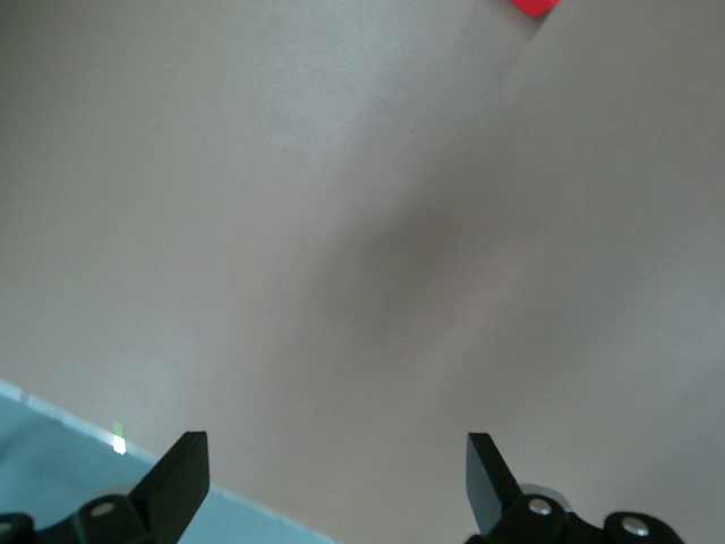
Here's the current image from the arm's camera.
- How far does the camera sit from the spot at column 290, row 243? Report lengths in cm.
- 40.4 centimetres
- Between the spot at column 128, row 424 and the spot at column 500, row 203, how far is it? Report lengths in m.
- 0.445 metres
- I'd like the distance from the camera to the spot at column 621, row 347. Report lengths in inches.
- 17.5 inches
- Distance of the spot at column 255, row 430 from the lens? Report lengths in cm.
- 47.4 centimetres
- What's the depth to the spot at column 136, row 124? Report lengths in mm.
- 368 millimetres
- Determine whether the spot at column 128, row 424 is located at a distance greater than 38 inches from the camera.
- no
